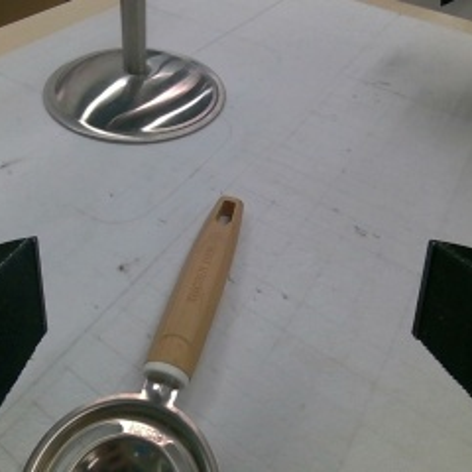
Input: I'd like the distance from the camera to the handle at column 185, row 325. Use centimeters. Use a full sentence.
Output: Seen from the camera, the handle at column 185, row 325 lies at a depth of 18.9cm.
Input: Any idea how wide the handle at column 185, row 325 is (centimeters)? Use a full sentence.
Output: Width-wise, the handle at column 185, row 325 comes in at 2.1cm.
